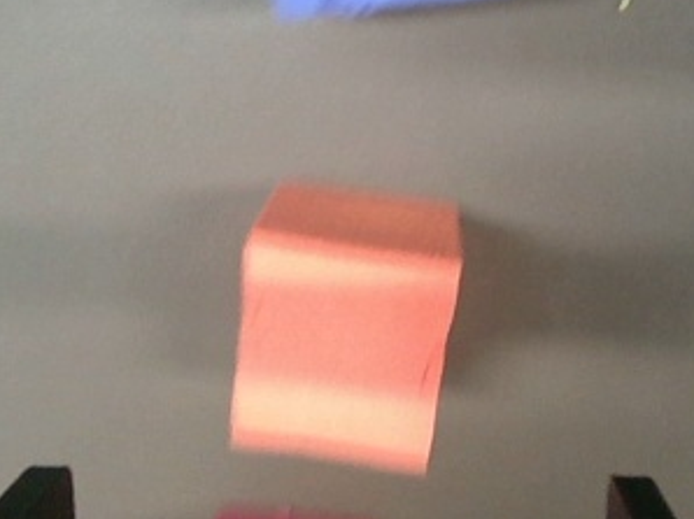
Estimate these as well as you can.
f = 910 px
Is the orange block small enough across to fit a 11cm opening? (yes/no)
yes
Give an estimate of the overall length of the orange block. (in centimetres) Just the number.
8.6
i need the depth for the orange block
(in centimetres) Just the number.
25.4
